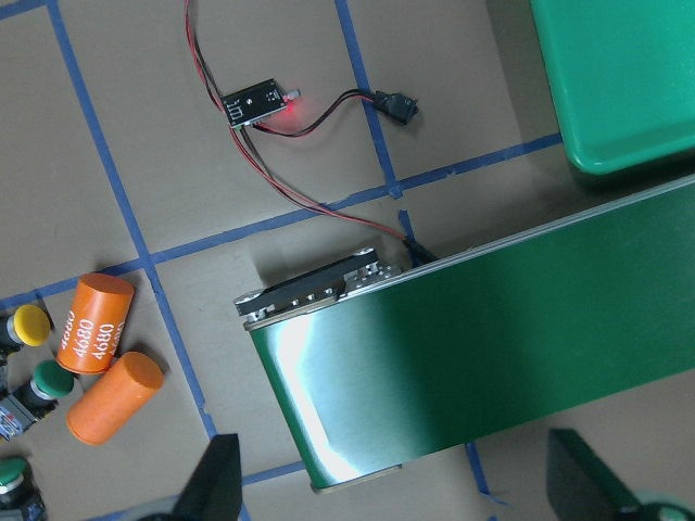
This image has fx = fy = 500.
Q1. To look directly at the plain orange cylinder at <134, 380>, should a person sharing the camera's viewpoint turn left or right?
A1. left

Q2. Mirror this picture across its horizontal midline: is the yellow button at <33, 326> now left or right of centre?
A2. left

